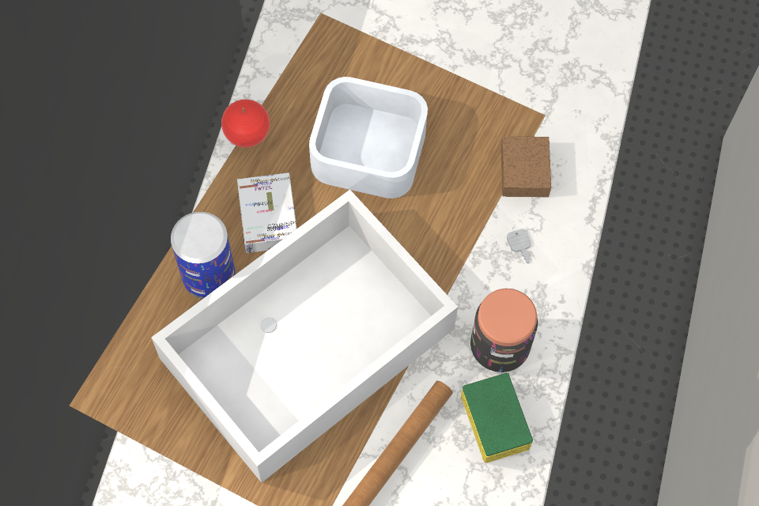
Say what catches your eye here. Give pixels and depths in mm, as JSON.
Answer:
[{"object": "bin", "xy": [368, 137], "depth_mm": 1843}, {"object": "box", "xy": [526, 166], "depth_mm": 1800}]

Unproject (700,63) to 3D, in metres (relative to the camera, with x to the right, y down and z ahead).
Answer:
(0.670, -0.396, 2.969)

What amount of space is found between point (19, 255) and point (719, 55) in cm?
163.6

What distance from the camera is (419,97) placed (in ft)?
5.916

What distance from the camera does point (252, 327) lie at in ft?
5.698

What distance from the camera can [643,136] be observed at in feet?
9.510

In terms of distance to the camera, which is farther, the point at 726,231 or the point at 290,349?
the point at 726,231

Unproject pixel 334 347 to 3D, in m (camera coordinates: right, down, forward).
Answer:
(-0.055, 0.115, 1.728)

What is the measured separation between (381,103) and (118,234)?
74.7 centimetres

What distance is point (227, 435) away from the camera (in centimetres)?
164.4

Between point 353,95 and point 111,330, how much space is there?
0.880 metres

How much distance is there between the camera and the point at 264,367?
5.632 ft

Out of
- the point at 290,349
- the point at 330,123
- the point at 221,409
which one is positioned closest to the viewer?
the point at 221,409

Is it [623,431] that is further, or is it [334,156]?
[623,431]

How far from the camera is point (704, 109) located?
2.925 meters

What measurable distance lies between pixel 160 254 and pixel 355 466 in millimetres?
1168

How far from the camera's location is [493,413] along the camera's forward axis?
65.43 inches

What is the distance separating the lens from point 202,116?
281.6 centimetres
